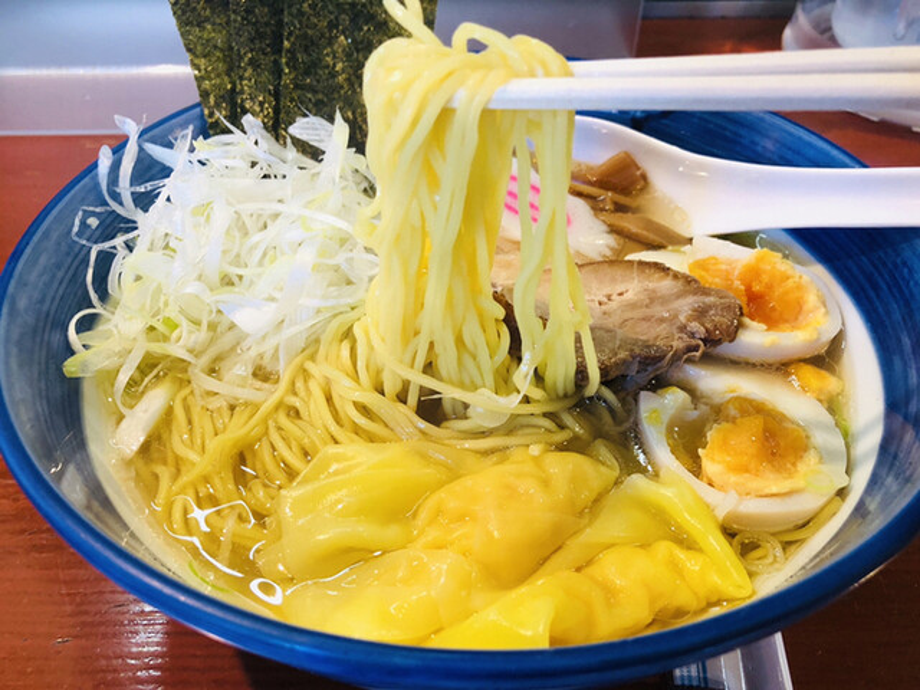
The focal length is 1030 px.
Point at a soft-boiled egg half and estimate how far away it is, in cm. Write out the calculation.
Position in the image: (745, 443)
Opposite edges: (640, 393), (838, 489)
Size in pixels = sqrt((838 - 640)^2 + (489 - 393)^2) = 220 px
Real size: about 5.0 cm
Distance = focal length * real size / size in pixels = 1030 * 5.0 / 220 = 23.4 cm
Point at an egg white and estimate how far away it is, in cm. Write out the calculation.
Position in the image: (764, 393)
Opposite edges: (643, 391), (835, 492)
Size in pixels = sqrt((835 - 643)^2 + (492 - 391)^2) = 217 px
Real size: about 5.0 cm
Distance = focal length * real size / size in pixels = 1030 * 5.0 / 217 = 23.7 cm
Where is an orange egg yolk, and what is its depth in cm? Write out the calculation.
Position in the image: (765, 289)
Opposite edges: (690, 262), (825, 315)
Size in pixels = sqrt((825 - 690)^2 + (315 - 262)^2) = 145 px
Real size: about 3.7 cm
Distance = focal length * real size / size in pixels = 1030 * 3.7 / 145 = 26.3 cm
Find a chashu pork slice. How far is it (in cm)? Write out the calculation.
Position in the image: (638, 316)
Opposite edges: (498, 296), (736, 331)
Size in pixels = sqrt((736 - 498)^2 + (331 - 296)^2) = 241 px
Real size: about 5.8 cm
Distance = focal length * real size / size in pixels = 1030 * 5.8 / 241 = 24.8 cm
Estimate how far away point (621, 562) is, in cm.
20.9
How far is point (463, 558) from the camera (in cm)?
20.5
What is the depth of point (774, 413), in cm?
24.0
